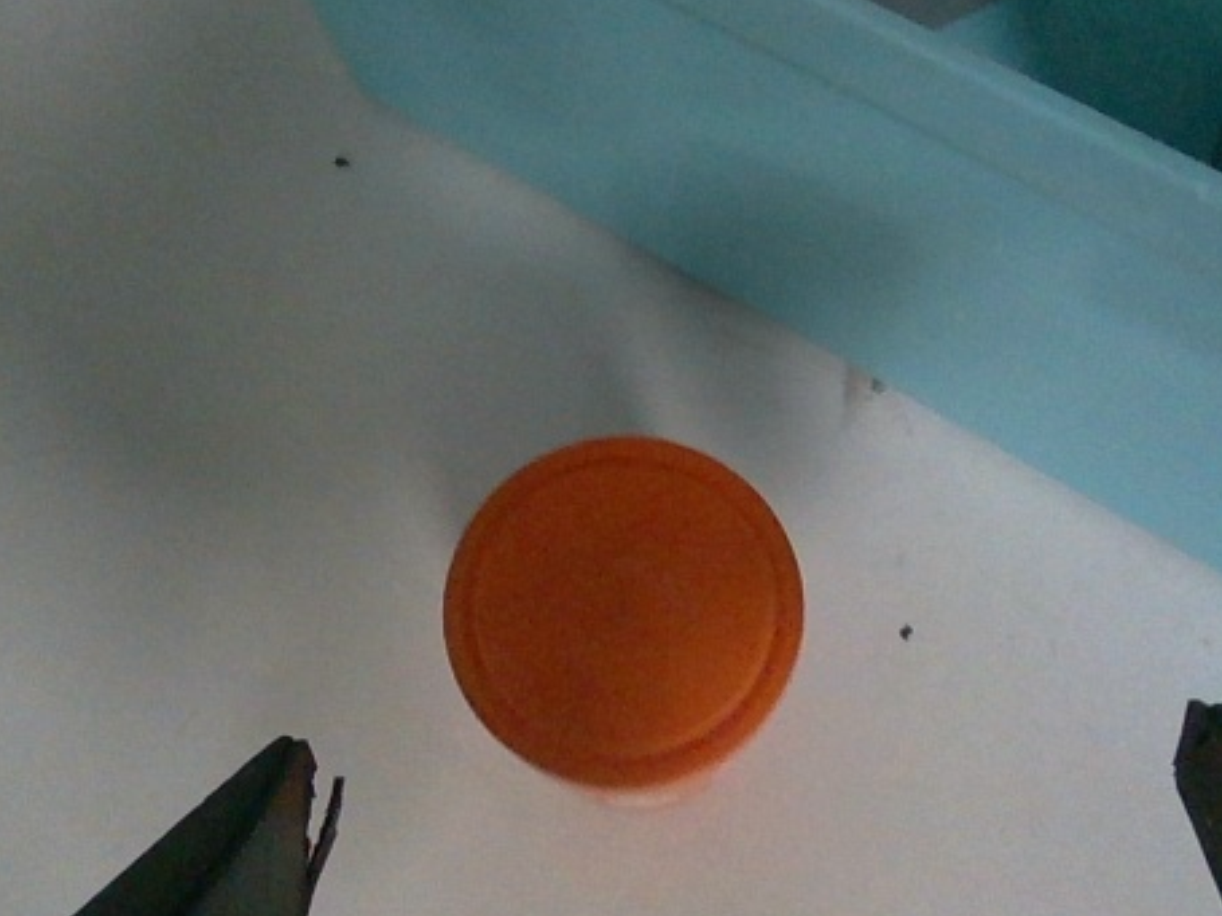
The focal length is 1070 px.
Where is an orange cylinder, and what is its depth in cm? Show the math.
Location: (624, 608)
Opposite edges: (497, 739), (750, 486)
Apparent size = √((750 - 497)² + (739 - 486)²) = 358 px
True size ≈ 4.8 cm
Depth = focal length × true size / apparent size = 1070 × 4.8 / 358 = 14.3 cm
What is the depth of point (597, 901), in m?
0.208
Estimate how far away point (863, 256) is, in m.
0.194
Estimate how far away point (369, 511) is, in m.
0.231
